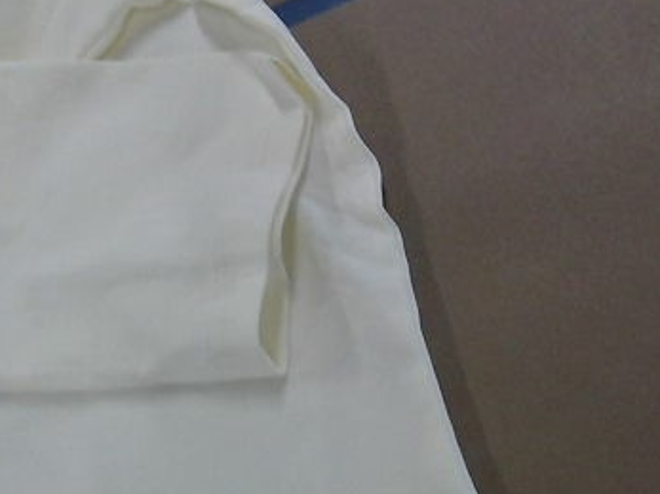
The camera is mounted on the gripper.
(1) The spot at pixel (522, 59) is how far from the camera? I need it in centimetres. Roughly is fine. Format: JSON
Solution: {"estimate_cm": 27}
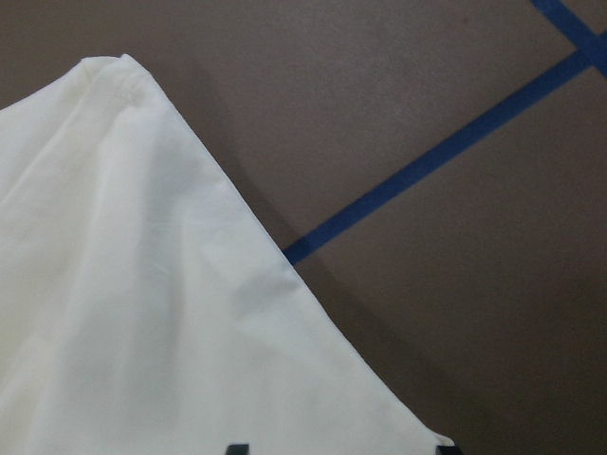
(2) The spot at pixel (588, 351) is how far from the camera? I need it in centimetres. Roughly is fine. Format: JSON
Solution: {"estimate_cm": 18}
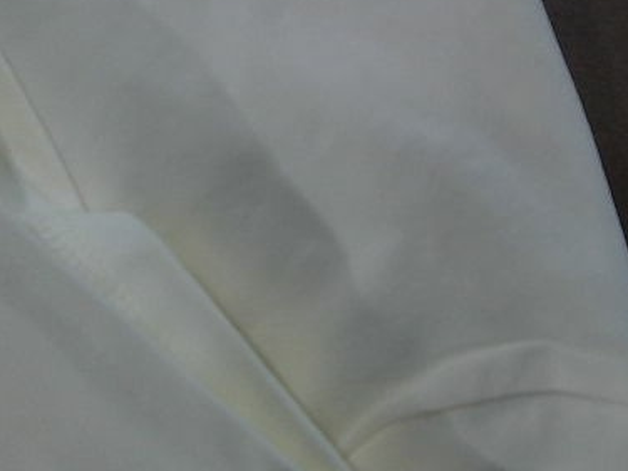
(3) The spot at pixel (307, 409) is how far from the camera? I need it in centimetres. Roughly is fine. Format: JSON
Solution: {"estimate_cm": 18}
